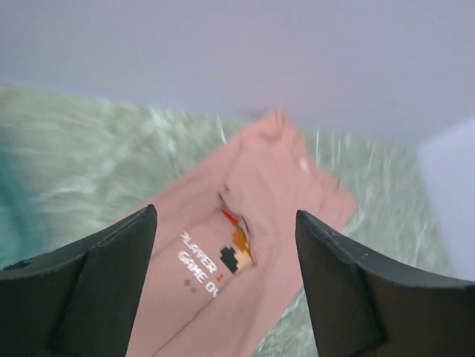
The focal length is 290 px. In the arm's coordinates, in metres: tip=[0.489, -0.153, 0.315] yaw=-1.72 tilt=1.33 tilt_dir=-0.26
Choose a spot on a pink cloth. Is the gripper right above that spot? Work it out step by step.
Pink cloth: at (202, 309)
Going straight down, the gripper lands at: (140, 275)
Error right in the image ~ 0.094 m
Error up in the image ~ -0.041 m
Image right, in the arm's axes = (cos(yaw), sin(yaw)) = (cos(-1.72), sin(-1.72)) = (-0.149, -0.989)
Image up, in the arm's axes = (-sin(yaw), cos(yaw)) = (0.989, -0.149)
Move = error right * image right + error up * image up = 0.094 * (-0.149, -0.989) + (-0.041) * (0.989, -0.149) = (-0.055, -0.087) m
New position = tip + move = (0.489, -0.153) + (-0.055, -0.087) = (0.434, -0.240) m
Distance to move = sqrt((-0.055)**2 + (-0.087)**2) = 0.103 m
Lined up (within 0.02 m)? 0.103 >= 0.02, so no
